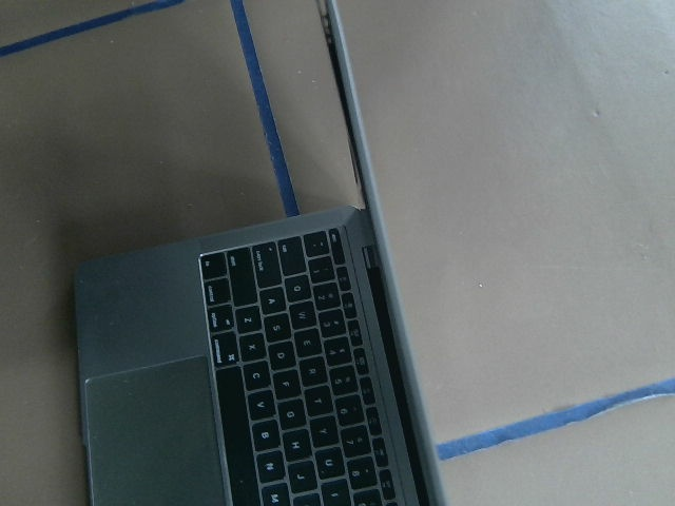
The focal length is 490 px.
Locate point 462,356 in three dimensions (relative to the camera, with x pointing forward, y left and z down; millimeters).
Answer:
(330, -84, 68)

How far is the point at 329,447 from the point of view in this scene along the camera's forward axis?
0.32 m

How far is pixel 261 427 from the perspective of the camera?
32.1 cm

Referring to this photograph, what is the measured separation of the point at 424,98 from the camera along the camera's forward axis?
381 millimetres

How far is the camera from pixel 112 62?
411 millimetres

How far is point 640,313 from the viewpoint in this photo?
0.33 metres

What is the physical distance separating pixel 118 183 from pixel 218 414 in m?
0.19

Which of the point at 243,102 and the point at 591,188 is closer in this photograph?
the point at 591,188

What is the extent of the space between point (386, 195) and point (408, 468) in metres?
0.19

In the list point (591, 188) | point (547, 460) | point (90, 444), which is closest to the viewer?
point (547, 460)

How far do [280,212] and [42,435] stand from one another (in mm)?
227

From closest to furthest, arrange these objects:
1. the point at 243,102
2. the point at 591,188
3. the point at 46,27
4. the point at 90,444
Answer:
1. the point at 90,444
2. the point at 591,188
3. the point at 243,102
4. the point at 46,27

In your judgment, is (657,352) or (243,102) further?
(243,102)

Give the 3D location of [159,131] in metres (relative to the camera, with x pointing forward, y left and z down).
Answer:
(0.391, 0.142, -0.099)

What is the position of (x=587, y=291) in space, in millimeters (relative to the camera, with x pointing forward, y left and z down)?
(334, -170, 24)

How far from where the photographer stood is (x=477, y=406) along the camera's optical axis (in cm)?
32.1

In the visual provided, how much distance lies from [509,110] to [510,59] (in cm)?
4.5

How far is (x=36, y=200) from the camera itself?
384 millimetres

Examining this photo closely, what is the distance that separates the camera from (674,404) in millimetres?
312

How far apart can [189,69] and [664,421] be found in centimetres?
43.0

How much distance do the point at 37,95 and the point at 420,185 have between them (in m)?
0.33

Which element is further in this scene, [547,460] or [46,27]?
[46,27]

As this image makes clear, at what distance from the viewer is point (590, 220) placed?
1.137 ft
